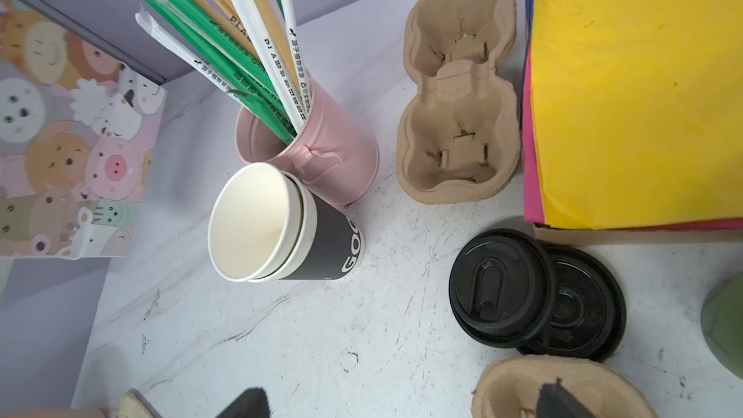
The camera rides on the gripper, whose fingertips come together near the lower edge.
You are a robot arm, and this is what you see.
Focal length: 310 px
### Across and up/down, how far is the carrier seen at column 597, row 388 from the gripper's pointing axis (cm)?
Move 12.4 cm to the right and 8.4 cm down.

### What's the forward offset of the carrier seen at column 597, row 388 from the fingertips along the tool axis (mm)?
The carrier seen at column 597, row 388: 71 mm.

